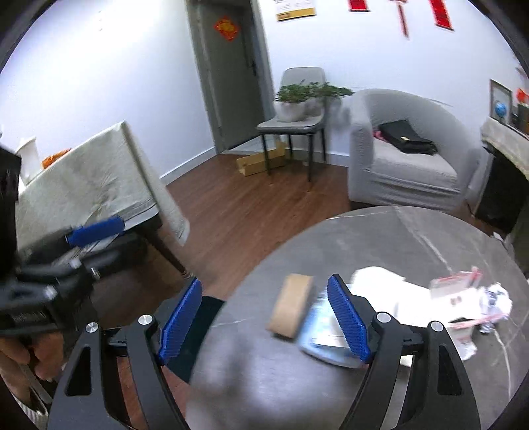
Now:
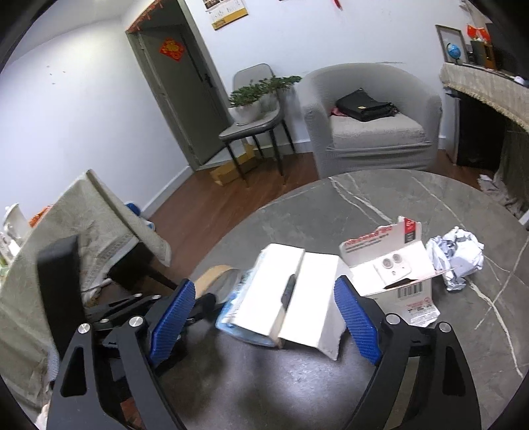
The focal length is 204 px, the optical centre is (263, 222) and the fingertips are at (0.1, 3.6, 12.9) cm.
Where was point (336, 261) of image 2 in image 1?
[426, 293]
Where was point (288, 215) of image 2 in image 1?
[357, 234]
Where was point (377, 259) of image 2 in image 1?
[446, 296]
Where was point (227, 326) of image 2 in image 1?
[316, 346]
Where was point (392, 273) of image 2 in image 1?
[455, 310]
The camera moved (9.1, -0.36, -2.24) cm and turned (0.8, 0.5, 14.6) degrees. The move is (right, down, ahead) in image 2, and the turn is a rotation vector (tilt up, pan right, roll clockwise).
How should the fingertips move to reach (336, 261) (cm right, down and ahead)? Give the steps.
Match in image 1: (426, 293)
Lens distortion: too large to triangulate
Depth by eye ≈ 14.4 cm
Right of the camera ≈ 5.4 cm
Down from the camera ≈ 2.9 cm
Offset = (right, down, depth) - fingertips = (5.4, 2.9, 14.4) - (0.1, 3.6, 12.9) = (5.3, -0.7, 1.5) cm
Would the fingertips close on that exact spot? no
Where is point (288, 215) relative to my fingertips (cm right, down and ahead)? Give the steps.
Match in image 1: (357, 234)
Lens distortion: too large to triangulate
Depth by eye ≈ 27.0 cm
Right of the camera = (x - centre x) * depth / focal length = (288 - 263) * 27.0 / 204 = 3.3 cm
Down from the camera = (y - centre y) * depth / focal length = (215 - 222) * 27.0 / 204 = -0.9 cm
Offset = (right, down, depth) - fingertips = (3.3, -0.9, 27.0) - (0.1, 3.6, 12.9) = (3.2, -4.5, 14.1) cm
Would the fingertips close on that exact spot? no
